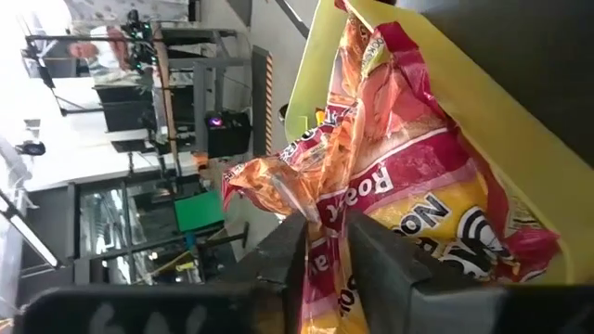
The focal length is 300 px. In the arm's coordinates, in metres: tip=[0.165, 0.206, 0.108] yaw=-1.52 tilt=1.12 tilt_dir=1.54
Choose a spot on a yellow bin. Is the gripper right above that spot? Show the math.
Yellow bin: at (548, 175)
Where the gripper would land: (327, 222)
Gap right in the picture ≈ 0.029 m
Gap up in the picture ≈ 0.015 m
Picture right, in the arm's axes = (cos(yaw), sin(yaw)) = (cos(-1.52), sin(-1.52)) = (0.051, -0.999)
Picture up, in the arm's axes = (-sin(yaw), cos(yaw)) = (0.999, 0.051)
Move = gap right × picture right + gap up × picture up = 0.029 × (0.051, -0.999) + 0.015 × (0.999, 0.051) = (0.016, -0.028) m
Target = tip + move = (0.165, 0.206) + (0.016, -0.028) = (0.181, 0.178) m
Length of the move = √(0.016² + (-0.028)²) = 0.032 m
Lined up (within 0.02 m)? 0.032 ≥ 0.02, so no
